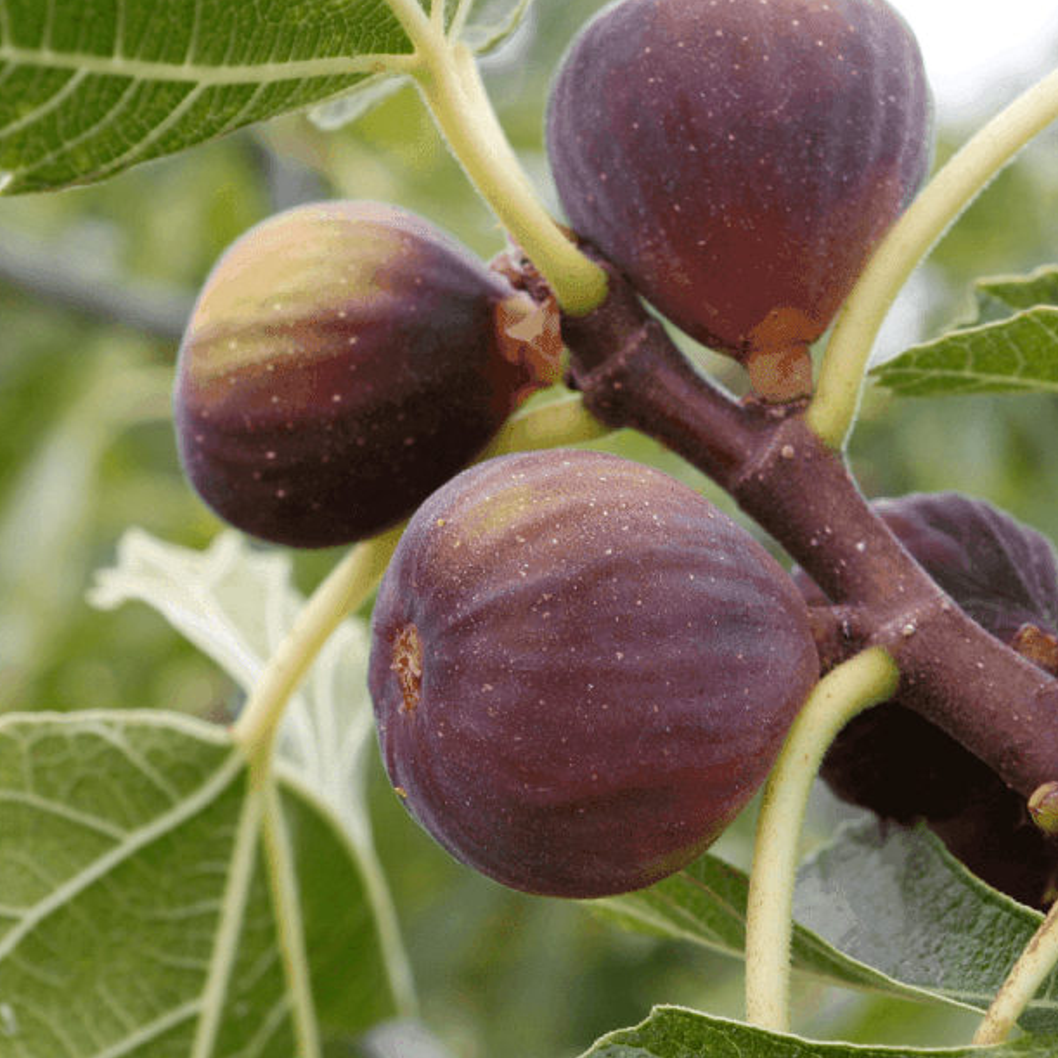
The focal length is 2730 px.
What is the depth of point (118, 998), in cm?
35.9
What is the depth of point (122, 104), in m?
0.264
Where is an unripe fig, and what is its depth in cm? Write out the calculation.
Position in the image: (580, 669)
Edge pixels: (553, 451), (612, 894)
Apparent size = √((612 − 553)² + (894 − 451)²) = 447 px
Real size ≈ 4.4 cm
Distance from the camera = focal length × real size / apparent size = 2730 × 4.4 / 447 = 26.9 cm
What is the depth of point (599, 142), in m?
0.293
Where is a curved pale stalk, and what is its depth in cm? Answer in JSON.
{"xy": [773, 970], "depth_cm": 26.0}
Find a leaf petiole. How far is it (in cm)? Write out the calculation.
Position in the image: (501, 174)
Edge pixels: (425, 49), (587, 309)
Apparent size = √((587 − 425)² + (309 − 49)²) = 306 px
Real size ≈ 3.2 cm
Distance from the camera = focal length × real size / apparent size = 2730 × 3.2 / 306 = 28.5 cm
